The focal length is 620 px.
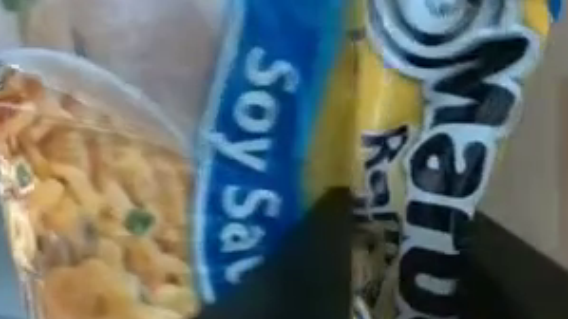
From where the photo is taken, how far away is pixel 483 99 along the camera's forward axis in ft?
0.233

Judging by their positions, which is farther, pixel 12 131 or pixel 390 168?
pixel 12 131

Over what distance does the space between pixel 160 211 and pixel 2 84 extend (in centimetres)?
3.3

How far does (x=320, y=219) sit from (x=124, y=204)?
30 mm

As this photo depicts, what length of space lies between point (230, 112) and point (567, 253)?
6.7 centimetres

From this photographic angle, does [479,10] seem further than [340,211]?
No

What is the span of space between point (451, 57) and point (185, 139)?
3.9 cm

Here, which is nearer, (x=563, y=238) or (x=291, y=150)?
(x=291, y=150)

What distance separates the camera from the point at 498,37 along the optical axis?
0.068 meters

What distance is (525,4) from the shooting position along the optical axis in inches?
2.63

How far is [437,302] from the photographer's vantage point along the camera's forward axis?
3.16 inches

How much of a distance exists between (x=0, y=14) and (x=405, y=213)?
2.61 inches

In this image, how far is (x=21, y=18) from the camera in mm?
92

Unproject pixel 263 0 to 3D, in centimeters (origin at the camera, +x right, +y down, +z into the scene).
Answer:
(-0.3, -2.0, 7.8)

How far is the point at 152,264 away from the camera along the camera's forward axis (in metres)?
0.095

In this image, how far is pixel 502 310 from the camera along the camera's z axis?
0.065 metres

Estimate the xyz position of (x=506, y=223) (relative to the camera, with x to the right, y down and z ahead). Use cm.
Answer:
(4.1, 1.2, 11.1)

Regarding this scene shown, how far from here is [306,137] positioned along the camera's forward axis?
0.268ft

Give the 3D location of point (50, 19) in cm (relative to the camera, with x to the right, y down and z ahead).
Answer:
(-3.4, -2.0, 9.1)

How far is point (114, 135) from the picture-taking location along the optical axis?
0.093m
